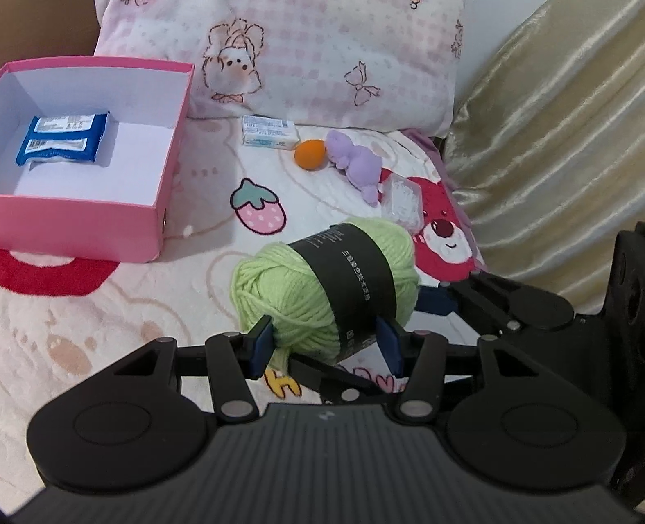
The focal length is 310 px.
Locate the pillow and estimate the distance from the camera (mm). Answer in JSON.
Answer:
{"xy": [321, 58], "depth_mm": 381}

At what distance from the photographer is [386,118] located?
49.1 centimetres

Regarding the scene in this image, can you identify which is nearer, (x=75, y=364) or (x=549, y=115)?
(x=75, y=364)

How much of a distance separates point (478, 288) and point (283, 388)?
0.665 feet

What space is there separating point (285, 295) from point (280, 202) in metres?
0.26

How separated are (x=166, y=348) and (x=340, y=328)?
0.08m

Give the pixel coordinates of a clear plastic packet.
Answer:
(403, 199)

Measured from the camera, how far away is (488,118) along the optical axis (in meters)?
0.72

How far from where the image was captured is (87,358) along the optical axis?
0.21m

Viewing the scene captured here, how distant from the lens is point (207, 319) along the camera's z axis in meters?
0.28

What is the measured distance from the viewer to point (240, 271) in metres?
0.15

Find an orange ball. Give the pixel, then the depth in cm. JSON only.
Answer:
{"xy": [310, 155], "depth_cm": 40.2}

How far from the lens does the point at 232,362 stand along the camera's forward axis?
3.22 inches

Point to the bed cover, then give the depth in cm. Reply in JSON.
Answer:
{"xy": [116, 324], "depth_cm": 23.6}

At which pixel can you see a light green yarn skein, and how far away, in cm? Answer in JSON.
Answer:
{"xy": [321, 283], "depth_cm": 14.2}

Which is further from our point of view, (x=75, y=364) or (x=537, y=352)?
(x=75, y=364)

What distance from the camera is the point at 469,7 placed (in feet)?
1.60

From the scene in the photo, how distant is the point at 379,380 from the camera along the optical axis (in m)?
0.33

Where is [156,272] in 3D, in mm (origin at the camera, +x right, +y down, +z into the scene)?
(-167, 12, 277)

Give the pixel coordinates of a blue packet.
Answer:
(63,138)

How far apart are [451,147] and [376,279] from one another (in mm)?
881

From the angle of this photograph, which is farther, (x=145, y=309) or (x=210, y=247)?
(x=210, y=247)

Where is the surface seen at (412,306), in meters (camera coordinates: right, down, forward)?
(0.053, 0.027, 0.175)
